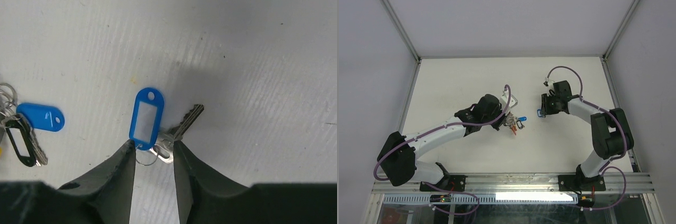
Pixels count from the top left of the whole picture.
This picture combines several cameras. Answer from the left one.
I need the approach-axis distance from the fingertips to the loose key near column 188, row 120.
I'd say 1.6 centimetres.
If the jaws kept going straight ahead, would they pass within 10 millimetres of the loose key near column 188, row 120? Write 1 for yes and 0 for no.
0
